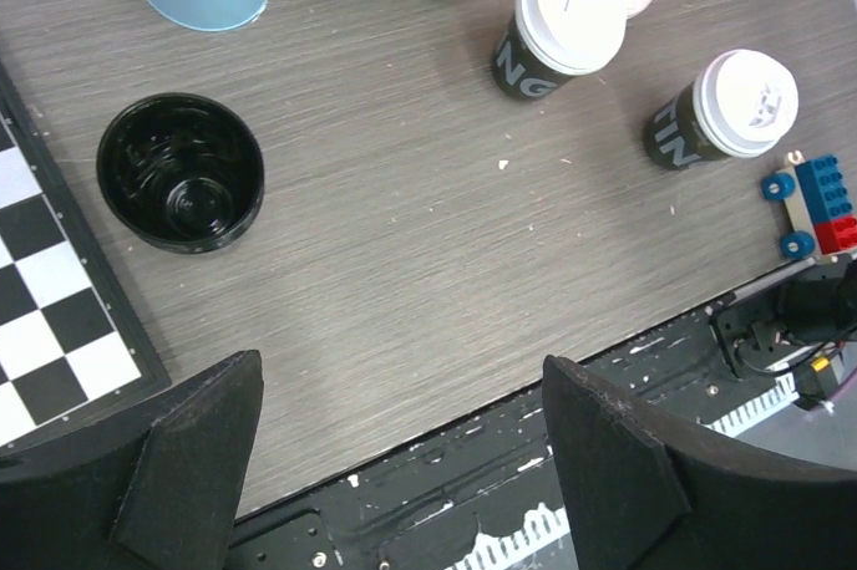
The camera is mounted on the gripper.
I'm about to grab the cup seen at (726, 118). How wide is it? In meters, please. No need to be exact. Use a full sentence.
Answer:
The cup seen at (726, 118) is roughly 0.08 meters across.
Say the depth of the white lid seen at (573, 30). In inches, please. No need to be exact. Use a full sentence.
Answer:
Looking through the camera, the white lid seen at (573, 30) is about 16 inches away.
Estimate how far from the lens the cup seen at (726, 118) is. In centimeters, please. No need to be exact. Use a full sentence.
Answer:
The z-distance from the camera to the cup seen at (726, 118) is 43 centimeters.
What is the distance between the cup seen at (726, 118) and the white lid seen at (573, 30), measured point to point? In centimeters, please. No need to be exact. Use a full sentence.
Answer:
The Euclidean distance from the cup seen at (726, 118) to the white lid seen at (573, 30) measures 15 centimeters.
